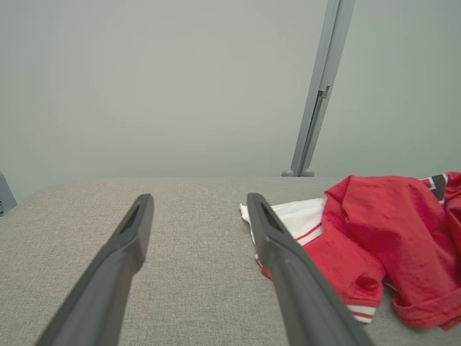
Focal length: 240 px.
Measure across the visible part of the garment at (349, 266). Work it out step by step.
Physical size: about 15.3 cm
Edges: (299, 201), (378, 304)
Apparent size = sqrt((378 - 299)^2 + (304 - 201)^2) = 130 px
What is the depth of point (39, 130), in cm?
67.6
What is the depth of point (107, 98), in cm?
64.2
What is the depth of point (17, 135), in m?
0.680
